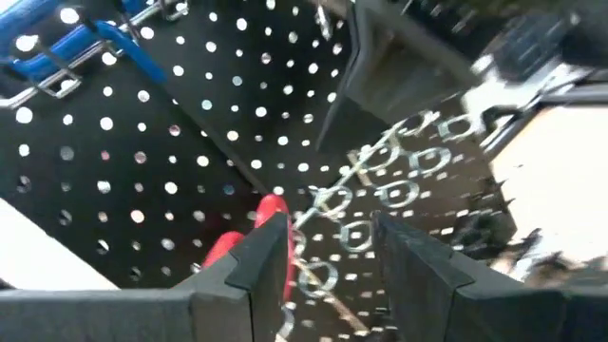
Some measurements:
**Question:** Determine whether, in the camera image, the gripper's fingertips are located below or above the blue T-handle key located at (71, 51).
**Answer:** below

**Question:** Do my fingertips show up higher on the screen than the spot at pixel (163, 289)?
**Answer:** yes

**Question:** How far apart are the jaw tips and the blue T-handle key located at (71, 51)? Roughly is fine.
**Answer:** 6 in

